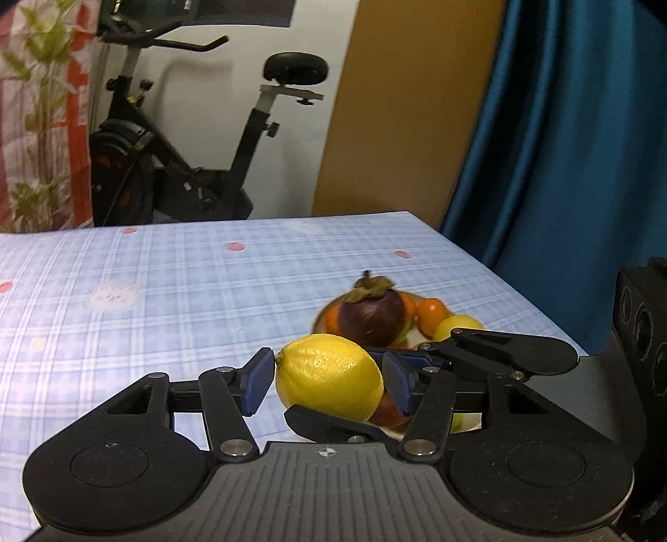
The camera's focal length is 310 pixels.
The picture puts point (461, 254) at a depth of 56.5 cm.
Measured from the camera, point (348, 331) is 25.0 cm away.
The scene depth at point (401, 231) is 59.4 cm.
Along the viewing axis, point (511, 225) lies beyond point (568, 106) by 24.1 cm.
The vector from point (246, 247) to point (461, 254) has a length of 39.4 cm.
